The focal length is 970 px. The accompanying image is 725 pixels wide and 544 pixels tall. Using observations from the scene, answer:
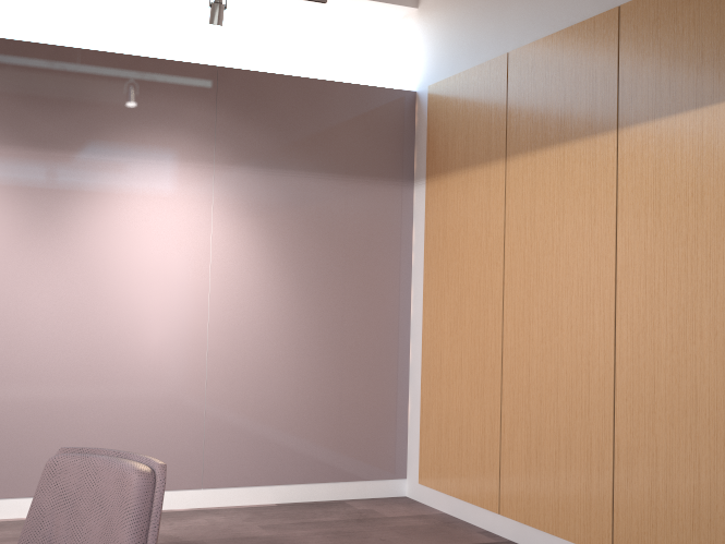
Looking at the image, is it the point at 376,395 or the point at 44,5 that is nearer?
the point at 44,5

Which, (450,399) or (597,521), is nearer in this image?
(597,521)

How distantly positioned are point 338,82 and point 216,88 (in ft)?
3.05

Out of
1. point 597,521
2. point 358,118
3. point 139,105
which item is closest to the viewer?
point 597,521

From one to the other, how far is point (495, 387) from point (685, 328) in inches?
67.7

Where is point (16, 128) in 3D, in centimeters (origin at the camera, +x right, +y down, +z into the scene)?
(-221, -92, 613)

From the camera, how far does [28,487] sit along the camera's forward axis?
6120 mm

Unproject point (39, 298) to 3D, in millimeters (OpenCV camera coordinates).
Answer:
(-2069, 167, 6172)

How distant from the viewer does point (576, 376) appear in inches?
212

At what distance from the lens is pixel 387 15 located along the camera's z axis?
7.56 meters

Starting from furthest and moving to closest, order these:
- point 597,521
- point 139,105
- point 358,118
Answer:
point 358,118 > point 139,105 > point 597,521

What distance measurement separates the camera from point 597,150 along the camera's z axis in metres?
5.29

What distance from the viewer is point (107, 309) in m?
6.34

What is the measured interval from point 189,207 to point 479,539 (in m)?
2.88

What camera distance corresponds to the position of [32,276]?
6.16m

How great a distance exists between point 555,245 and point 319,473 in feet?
8.23

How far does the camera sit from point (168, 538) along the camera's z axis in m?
5.71

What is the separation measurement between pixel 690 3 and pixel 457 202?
7.72 feet

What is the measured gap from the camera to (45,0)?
6537 mm

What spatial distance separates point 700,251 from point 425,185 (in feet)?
9.31

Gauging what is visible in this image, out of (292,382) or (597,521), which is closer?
(597,521)

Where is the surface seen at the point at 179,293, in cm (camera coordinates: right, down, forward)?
(-124, 15, 655)

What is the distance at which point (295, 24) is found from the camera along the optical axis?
729 centimetres
